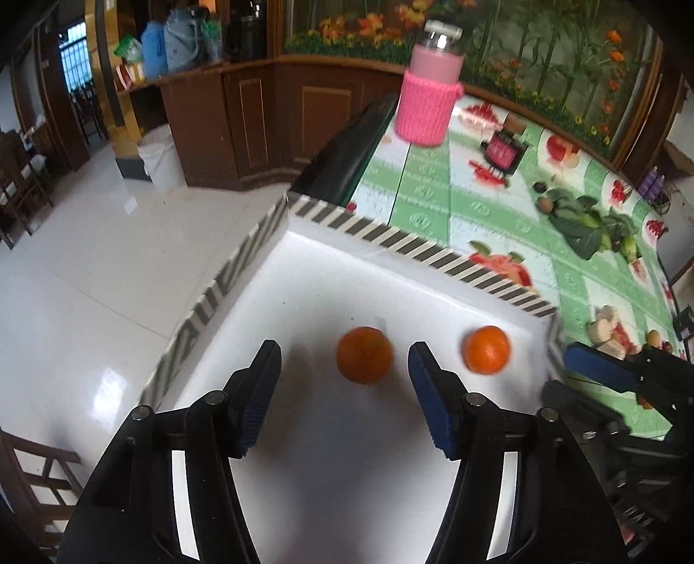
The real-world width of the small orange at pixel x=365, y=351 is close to 1.2 in.
